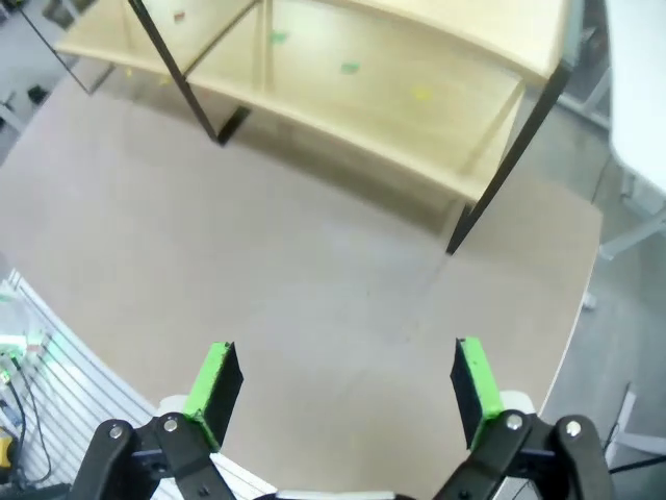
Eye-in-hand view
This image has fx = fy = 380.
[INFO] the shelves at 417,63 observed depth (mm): 412
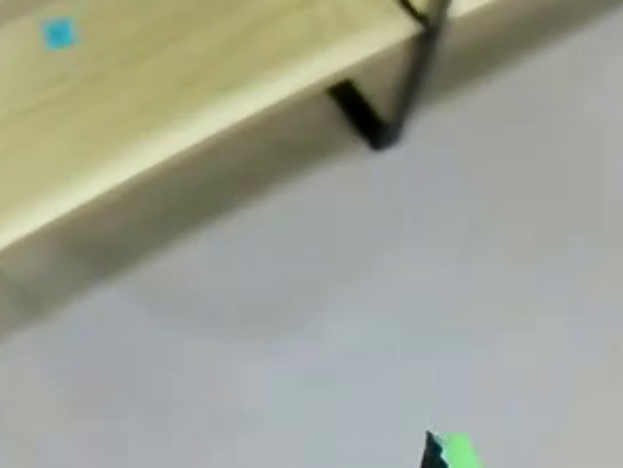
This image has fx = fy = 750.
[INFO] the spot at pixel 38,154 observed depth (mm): 421
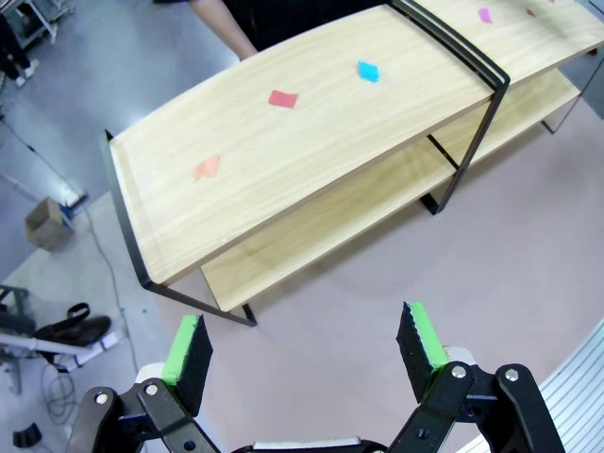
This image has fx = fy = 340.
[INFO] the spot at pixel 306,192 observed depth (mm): 293
